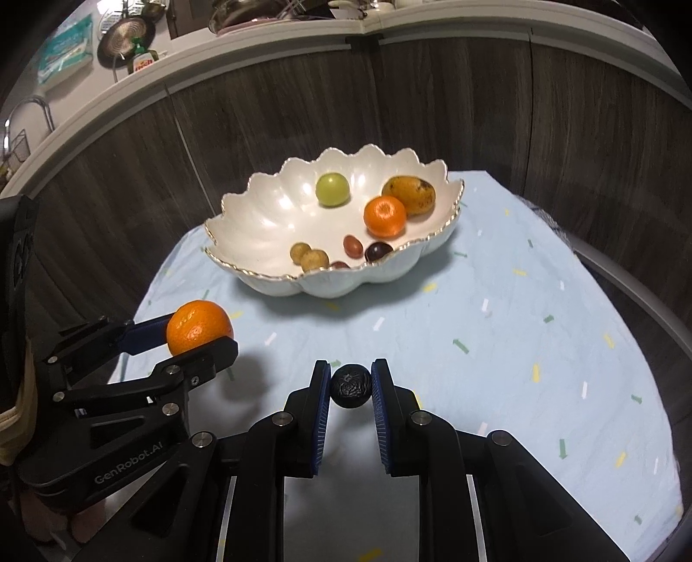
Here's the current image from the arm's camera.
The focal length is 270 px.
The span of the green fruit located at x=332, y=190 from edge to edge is 4 cm.
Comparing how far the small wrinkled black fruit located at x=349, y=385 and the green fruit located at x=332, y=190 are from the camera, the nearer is the small wrinkled black fruit.
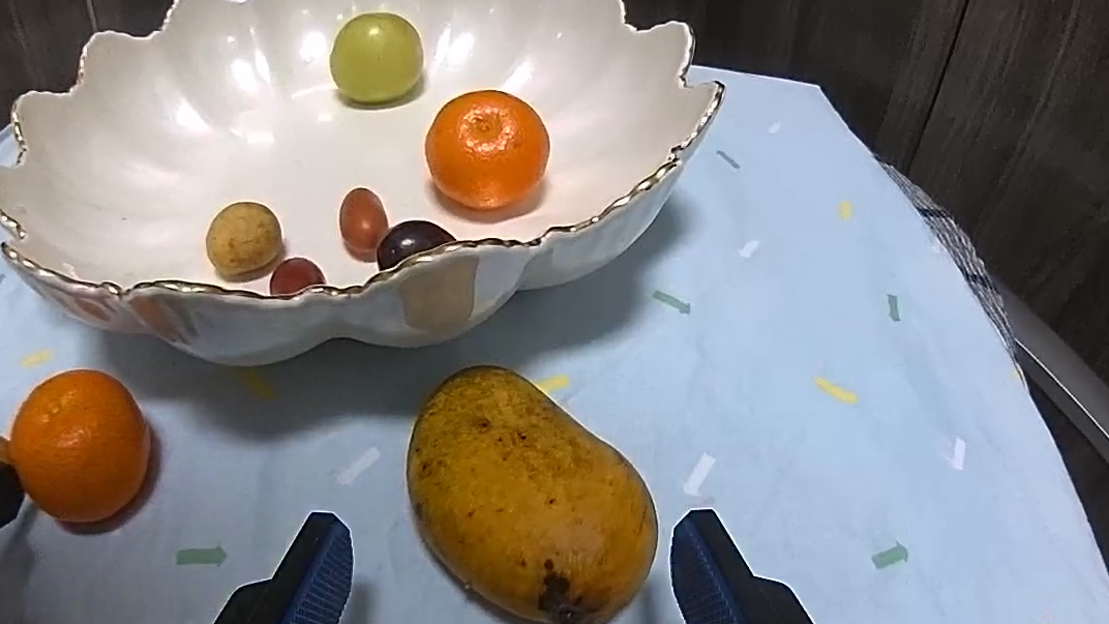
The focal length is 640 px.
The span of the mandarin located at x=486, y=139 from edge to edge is 5 cm.
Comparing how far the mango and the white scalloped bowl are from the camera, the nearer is the mango.
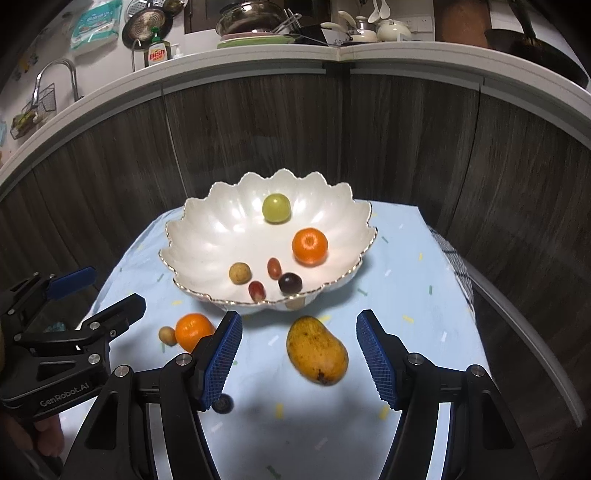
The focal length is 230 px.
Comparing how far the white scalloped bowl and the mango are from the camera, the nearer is the mango.
